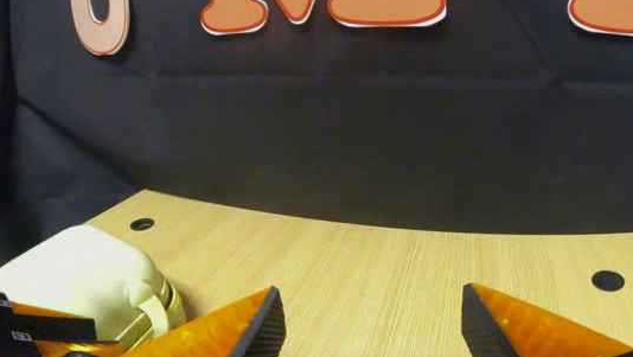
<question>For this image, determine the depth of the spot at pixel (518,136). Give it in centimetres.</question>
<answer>45.8 centimetres</answer>
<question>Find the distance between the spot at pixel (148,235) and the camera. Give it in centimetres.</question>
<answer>70.0 centimetres</answer>
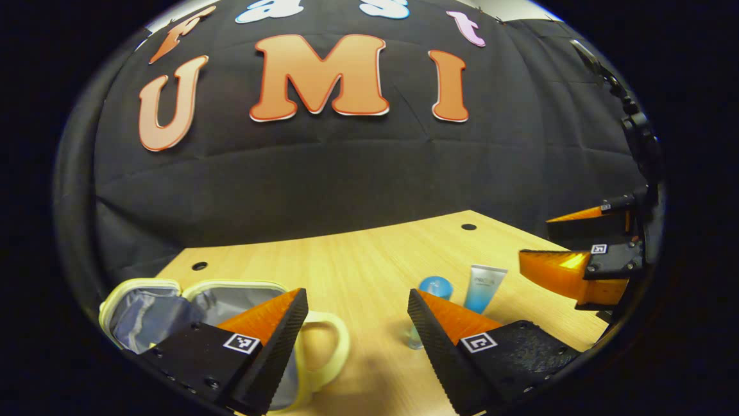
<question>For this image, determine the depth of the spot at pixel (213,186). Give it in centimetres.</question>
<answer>46.3 centimetres</answer>
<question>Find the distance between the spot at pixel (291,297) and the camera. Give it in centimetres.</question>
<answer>12.3 centimetres</answer>
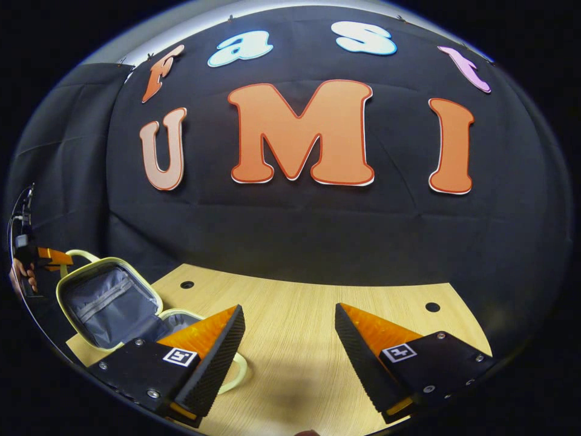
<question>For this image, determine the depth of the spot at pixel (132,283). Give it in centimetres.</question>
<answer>43.8 centimetres</answer>
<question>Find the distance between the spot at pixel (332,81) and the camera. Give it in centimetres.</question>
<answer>35.4 centimetres</answer>
